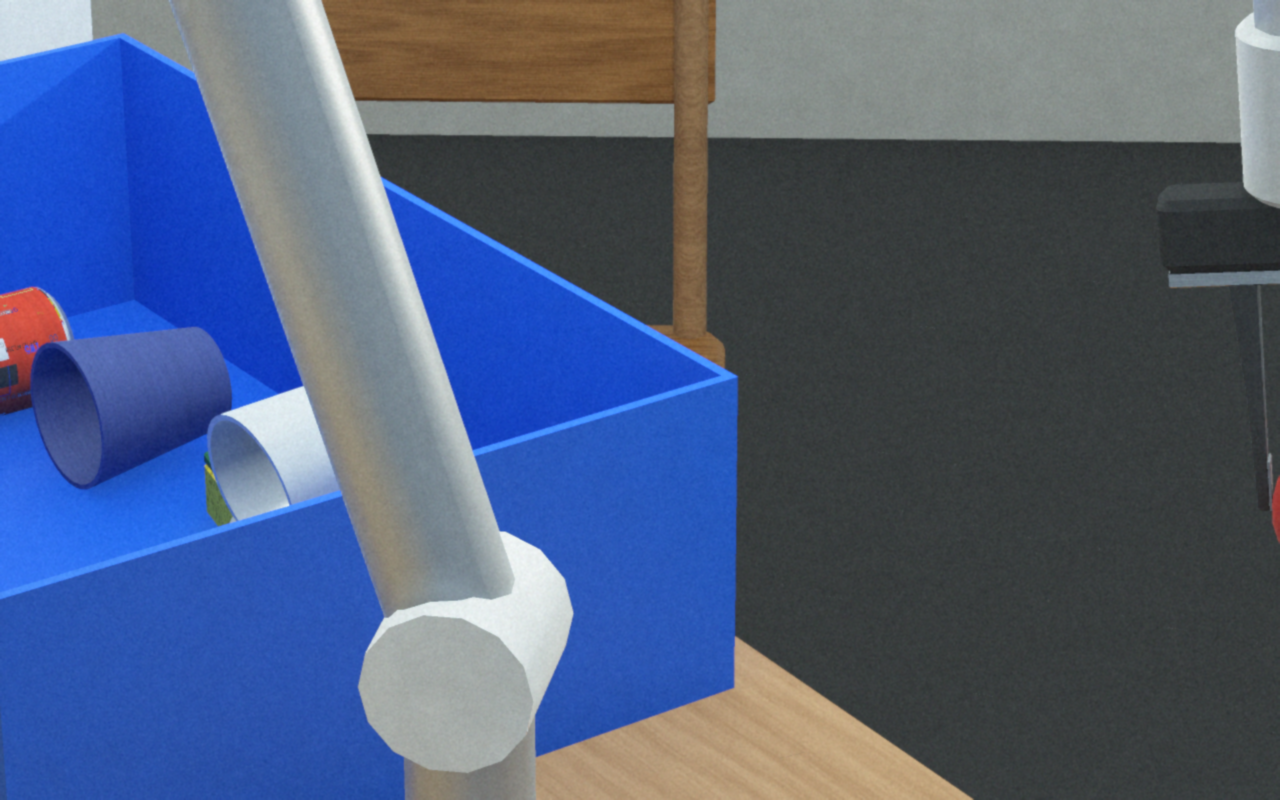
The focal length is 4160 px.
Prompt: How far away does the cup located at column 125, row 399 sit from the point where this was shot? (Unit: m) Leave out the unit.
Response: 2.23

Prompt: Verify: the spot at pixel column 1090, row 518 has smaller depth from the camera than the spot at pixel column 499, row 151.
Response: yes

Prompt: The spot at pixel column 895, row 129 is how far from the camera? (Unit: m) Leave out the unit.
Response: 5.20

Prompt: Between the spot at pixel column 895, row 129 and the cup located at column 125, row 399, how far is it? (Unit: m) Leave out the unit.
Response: 3.04

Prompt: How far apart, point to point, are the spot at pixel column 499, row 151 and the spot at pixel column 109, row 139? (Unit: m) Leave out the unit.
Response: 2.72

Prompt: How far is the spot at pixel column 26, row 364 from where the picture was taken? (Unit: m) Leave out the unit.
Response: 2.32

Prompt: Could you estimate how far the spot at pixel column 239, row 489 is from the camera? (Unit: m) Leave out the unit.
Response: 2.03

